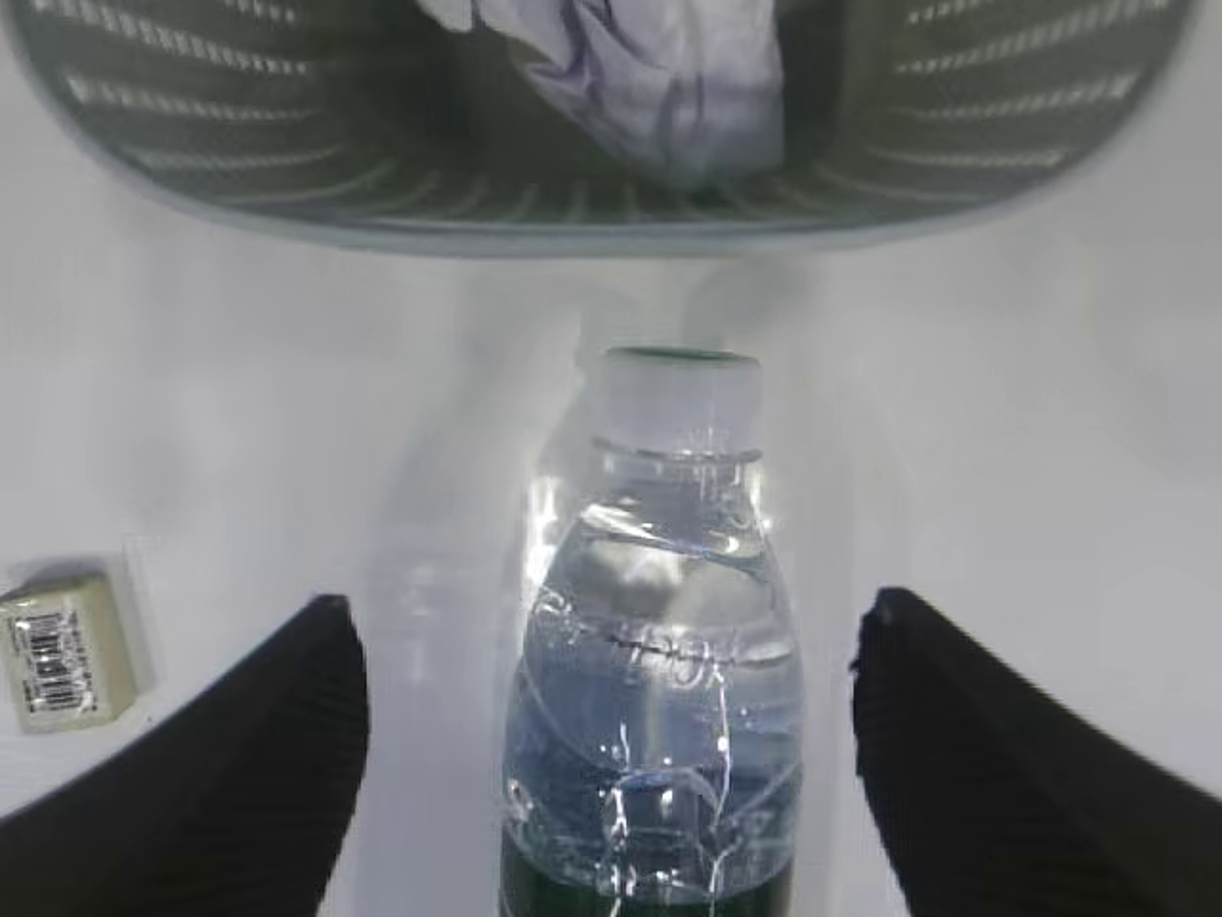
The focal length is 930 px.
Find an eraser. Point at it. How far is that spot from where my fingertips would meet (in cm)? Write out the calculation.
Where the fingertips would meet: at (606, 619), depth ≈ 12.1 cm
Eraser: at (67, 652), depth ≈ 20.7 cm
Ahead = object depth - fingertip depth = 20.7 - 12.1 = 8.6 cm
Right of the fingertips ≈ -11.9 cm
Down from the fingertips ≈ 2.5 cm
Straight-line distance = sqrt(ahead^2 + right^2 + down^2) = sqrt(8.6^2 + (-11.9)^2 + 2.5^2) = 14.9 cm
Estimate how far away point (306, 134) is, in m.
0.172
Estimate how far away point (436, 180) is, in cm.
18.9
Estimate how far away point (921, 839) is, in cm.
10.0
